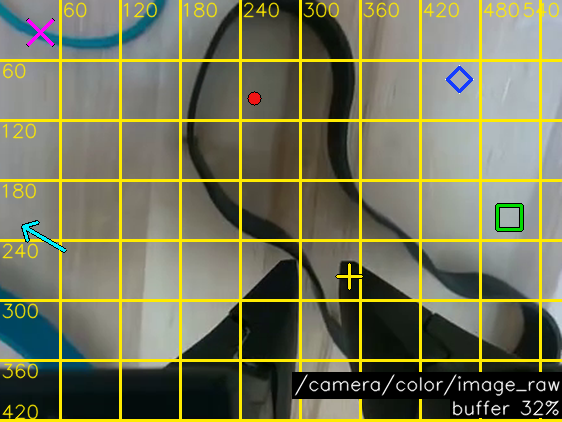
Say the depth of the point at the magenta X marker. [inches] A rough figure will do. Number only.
4

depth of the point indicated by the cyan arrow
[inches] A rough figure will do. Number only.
4

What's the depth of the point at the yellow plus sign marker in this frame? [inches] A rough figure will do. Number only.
4

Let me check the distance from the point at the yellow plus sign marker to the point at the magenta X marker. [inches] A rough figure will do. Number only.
4

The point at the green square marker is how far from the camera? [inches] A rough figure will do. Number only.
5

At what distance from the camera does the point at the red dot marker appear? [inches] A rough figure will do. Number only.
4

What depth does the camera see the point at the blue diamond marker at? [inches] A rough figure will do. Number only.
5

